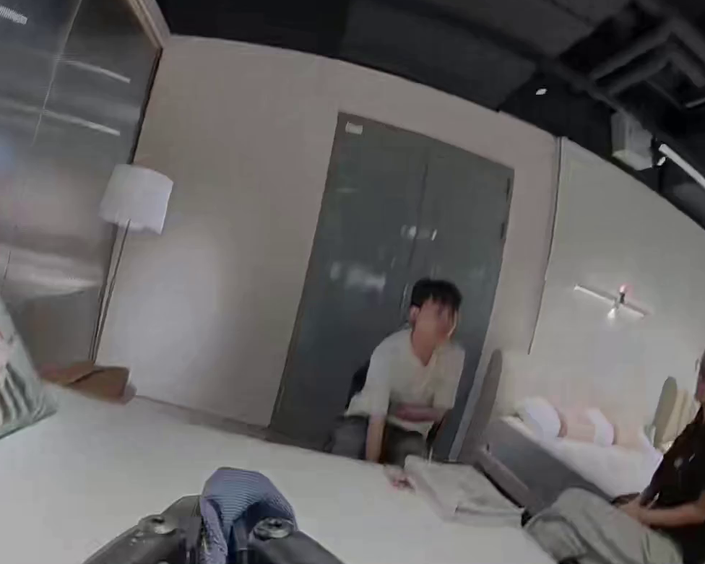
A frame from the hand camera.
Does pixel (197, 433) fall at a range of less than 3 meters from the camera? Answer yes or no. Yes
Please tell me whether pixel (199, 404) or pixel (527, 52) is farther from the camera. Pixel (199, 404)
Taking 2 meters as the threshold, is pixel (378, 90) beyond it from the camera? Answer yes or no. Yes
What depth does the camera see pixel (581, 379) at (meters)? About 3.11 meters
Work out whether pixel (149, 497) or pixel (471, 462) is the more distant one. Pixel (471, 462)
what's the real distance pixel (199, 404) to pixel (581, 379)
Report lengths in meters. About 3.05 meters
